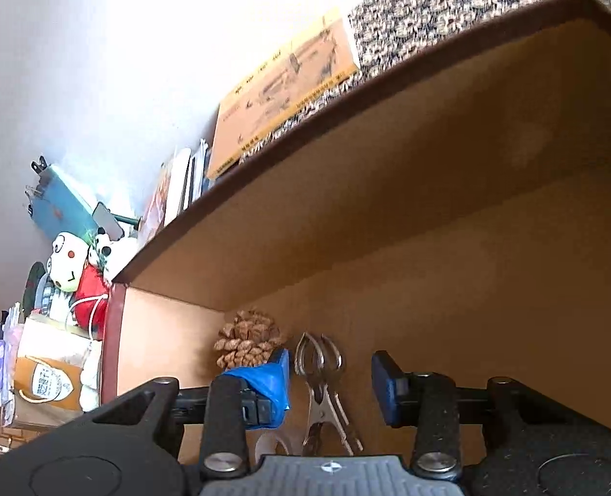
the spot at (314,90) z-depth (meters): 0.371
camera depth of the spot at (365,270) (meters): 0.233
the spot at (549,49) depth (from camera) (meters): 0.095
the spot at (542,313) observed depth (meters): 0.145
